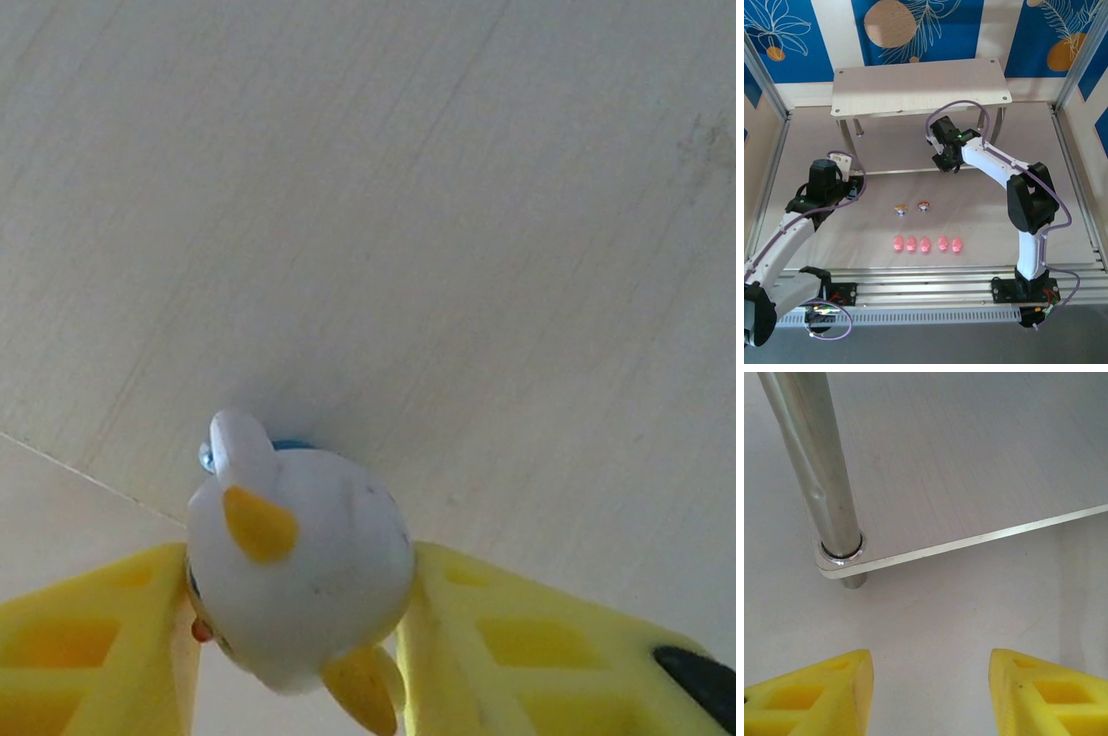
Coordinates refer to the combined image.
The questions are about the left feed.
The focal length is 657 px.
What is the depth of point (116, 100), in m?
0.10
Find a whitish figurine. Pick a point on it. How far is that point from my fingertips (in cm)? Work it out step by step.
Where the fingertips would meet: at (299, 571), depth ≈ 9.4 cm
Whitish figurine: at (304, 560), depth ≈ 7.5 cm
Forward = object depth - fingertip depth = 7.5 - 9.4 = -1.9 cm
Right of the fingertips ≈ 0.0 cm
Down from the fingertips ≈ -0.8 cm
Total distance = sqrt(forward^2 + right^2 + down^2) = sqrt((-1.9)^2 + 0.0^2 + (-0.8)^2) = 2.1 cm
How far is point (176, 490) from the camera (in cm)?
10.7
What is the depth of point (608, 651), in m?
0.06
